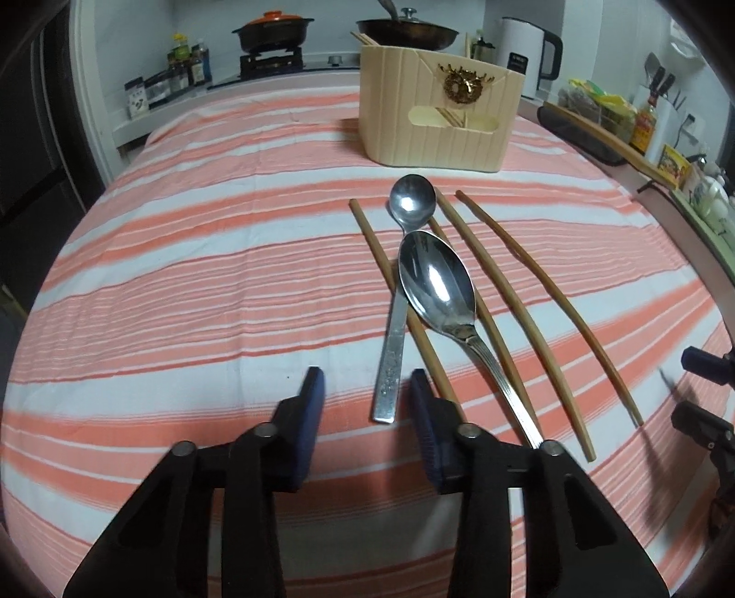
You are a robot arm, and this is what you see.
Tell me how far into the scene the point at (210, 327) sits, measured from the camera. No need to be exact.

14 cm

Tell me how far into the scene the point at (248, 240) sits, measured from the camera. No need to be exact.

18 cm

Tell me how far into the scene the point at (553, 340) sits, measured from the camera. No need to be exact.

14 cm

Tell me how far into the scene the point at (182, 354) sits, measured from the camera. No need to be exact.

13 cm

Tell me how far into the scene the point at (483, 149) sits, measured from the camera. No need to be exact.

25 cm

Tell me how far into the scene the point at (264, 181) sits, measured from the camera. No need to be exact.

23 cm

